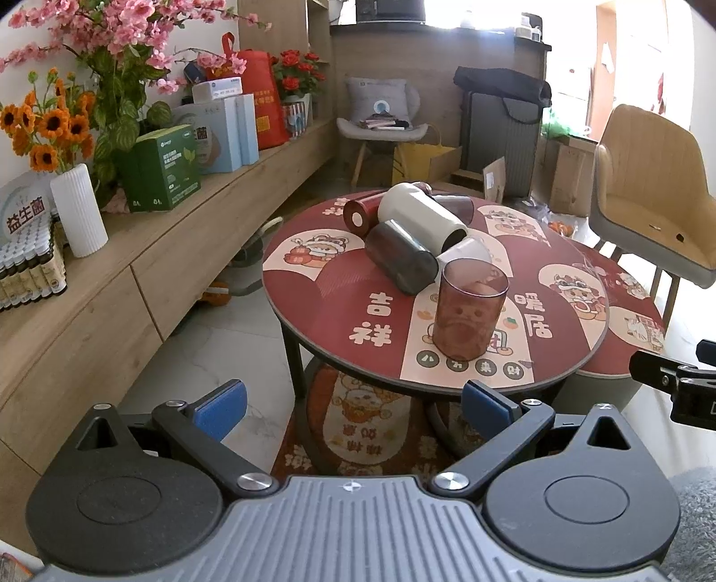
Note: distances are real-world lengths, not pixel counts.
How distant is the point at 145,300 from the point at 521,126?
6.212 feet

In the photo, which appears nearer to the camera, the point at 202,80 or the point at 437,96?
the point at 202,80

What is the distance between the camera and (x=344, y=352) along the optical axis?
0.352 m

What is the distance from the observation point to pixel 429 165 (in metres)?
1.454

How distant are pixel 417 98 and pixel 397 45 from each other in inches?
14.75

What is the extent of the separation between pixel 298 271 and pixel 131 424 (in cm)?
40.6

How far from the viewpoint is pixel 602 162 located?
2.260 ft

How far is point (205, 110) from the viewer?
795 millimetres

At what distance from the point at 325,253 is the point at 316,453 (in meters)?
0.447

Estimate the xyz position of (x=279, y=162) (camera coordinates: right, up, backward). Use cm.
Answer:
(-28.5, 54.7, -119.4)

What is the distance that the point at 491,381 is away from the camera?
0.315m

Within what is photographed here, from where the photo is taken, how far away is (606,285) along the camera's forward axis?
1.797 ft

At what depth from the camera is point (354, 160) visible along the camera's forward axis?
6.375ft

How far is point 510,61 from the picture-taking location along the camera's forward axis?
4.641ft

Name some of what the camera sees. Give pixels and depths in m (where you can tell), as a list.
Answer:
- long wooden sideboard [148, 251]: 0.601 m
- round red table [340, 314]: 0.401 m
- red cup [360, 215]: 0.536 m
- white vase [78, 211]: 0.495 m
- dark brown cup [454, 208]
- large white cup [421, 220]: 0.474 m

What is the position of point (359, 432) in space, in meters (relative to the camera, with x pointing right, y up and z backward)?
(0.014, -0.295, -0.726)

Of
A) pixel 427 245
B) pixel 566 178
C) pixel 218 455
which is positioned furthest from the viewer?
pixel 566 178

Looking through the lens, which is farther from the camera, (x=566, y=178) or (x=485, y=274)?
(x=566, y=178)
